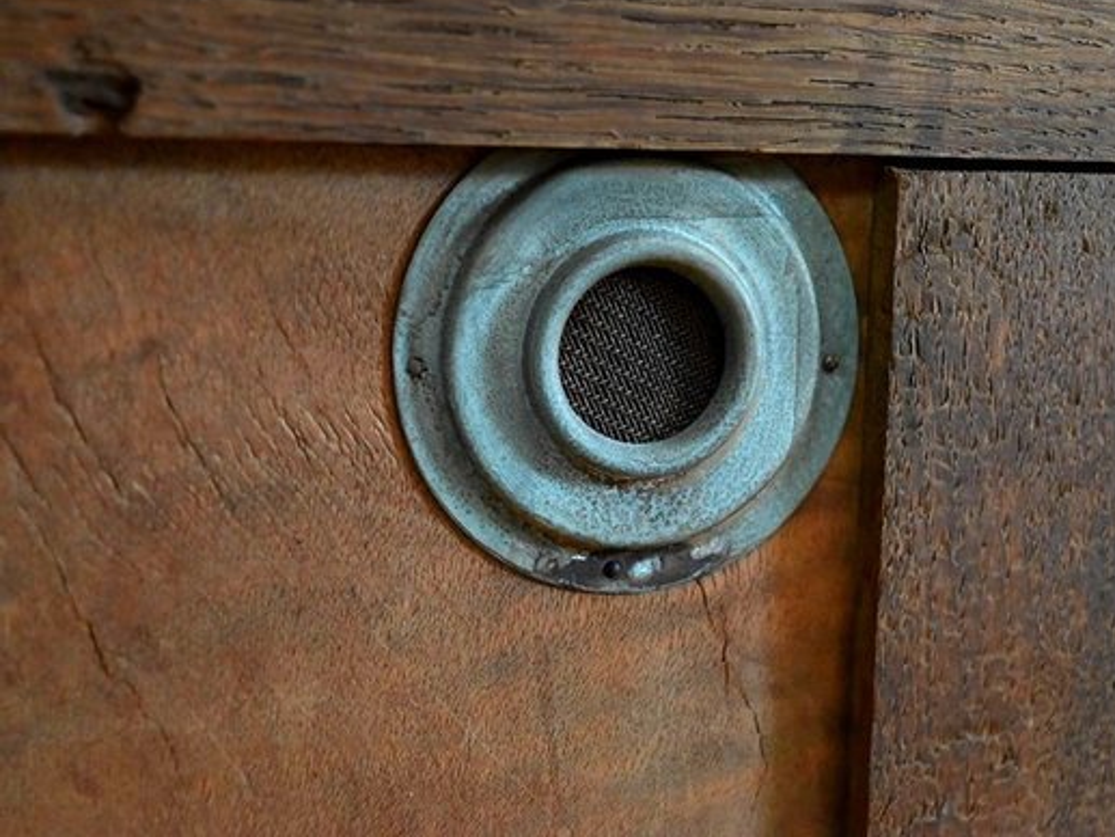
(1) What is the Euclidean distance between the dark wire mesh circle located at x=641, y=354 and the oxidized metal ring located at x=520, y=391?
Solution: 0.020 metres
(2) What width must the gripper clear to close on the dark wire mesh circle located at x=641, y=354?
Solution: 0.026 metres
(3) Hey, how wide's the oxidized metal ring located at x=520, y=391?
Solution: 0.069 metres
